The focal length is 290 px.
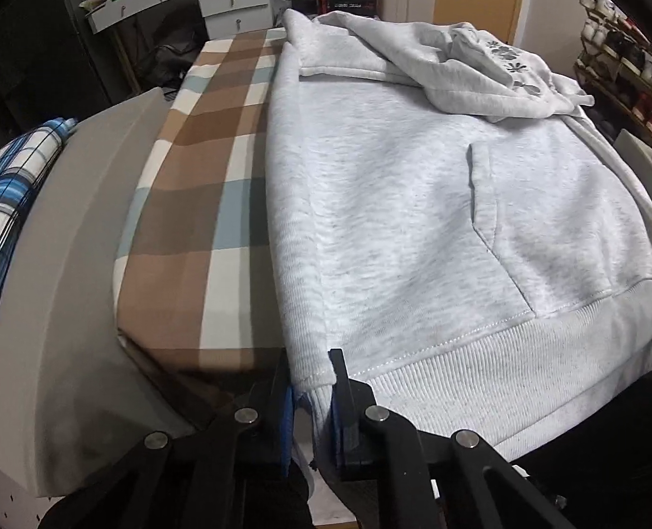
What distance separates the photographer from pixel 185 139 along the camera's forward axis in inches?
9.08

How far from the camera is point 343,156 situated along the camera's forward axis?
211 mm

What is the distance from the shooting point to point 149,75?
121.7cm

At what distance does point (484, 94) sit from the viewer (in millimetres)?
230

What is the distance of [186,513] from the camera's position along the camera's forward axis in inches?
1.54

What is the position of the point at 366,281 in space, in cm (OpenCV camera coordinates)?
(2.2, 0.9, 15.8)

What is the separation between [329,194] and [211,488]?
175 millimetres

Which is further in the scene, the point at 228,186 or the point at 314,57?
the point at 314,57

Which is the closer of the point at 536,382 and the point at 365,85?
the point at 536,382

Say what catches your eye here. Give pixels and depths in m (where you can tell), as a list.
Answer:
- ribbed cuff (309, 366): 0.102 m
- checked cushion (210, 210)
- grey hoodie (428, 228): 0.177 m

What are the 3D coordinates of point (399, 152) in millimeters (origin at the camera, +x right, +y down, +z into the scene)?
(57, -87, 210)

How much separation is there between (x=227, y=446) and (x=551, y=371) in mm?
173

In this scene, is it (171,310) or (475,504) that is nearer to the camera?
(475,504)

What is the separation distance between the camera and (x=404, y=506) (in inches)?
1.74

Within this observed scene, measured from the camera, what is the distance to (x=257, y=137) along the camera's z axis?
0.741 feet

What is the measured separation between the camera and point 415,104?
25.5 centimetres

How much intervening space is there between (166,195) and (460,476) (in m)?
0.233

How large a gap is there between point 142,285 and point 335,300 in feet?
0.383
